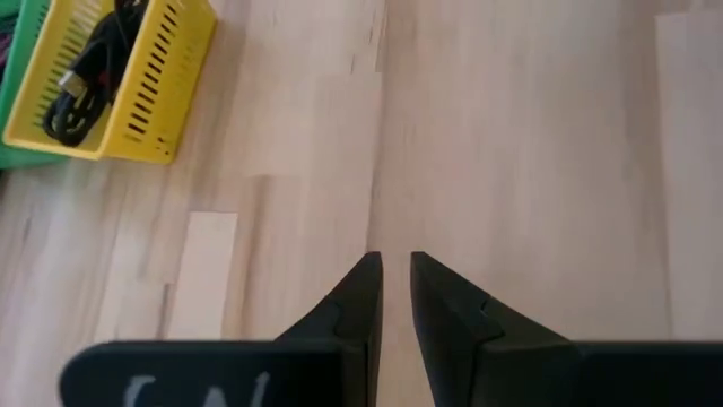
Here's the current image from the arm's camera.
1. In a selfie-style mirrored version of this photo, is the yellow basket at (137, 131) on the right side?
yes
2. If this photo were flipped left-to-right, on which side would the yellow basket at (137, 131) appear, right or left?
right
3. In normalised coordinates running from -1 at the right edge to +1 at the left edge, is the green basket at (26, 157)'s horizontal coordinate positive or negative?
positive
4. On which side should I place a label so it stays clear of the green basket at (26, 157), left or right?
right
